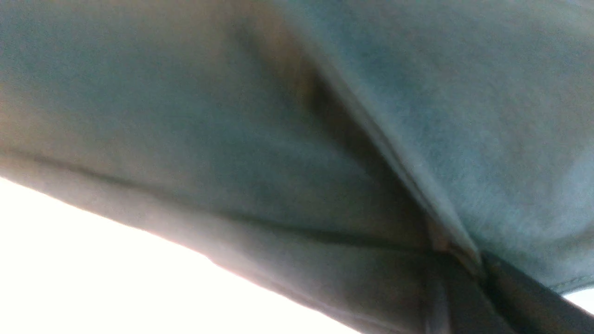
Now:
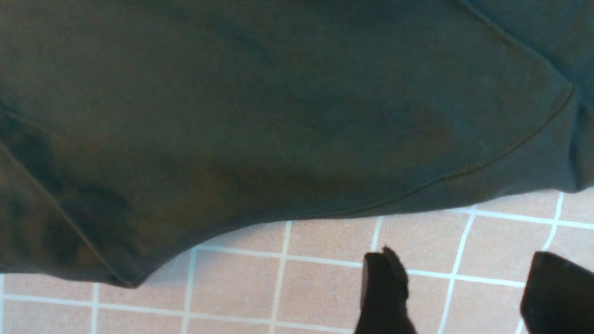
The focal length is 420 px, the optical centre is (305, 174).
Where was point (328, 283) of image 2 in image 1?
out of view
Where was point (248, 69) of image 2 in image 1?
out of view
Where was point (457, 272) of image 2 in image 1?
out of view
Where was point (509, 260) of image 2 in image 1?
out of view
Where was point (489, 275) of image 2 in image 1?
out of view
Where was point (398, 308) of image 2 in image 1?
on the gripper
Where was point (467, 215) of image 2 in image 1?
out of view
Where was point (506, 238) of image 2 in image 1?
out of view
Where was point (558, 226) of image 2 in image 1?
out of view
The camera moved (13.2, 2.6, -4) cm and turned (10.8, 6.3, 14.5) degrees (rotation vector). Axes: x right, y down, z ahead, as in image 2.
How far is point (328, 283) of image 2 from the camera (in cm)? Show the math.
Same point in image 1: out of view, so can't triangulate
Depth ≈ 24.1 cm
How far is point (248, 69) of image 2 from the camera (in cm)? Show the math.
Same point in image 1: out of view, so can't triangulate
Depth ≈ 20.3 cm
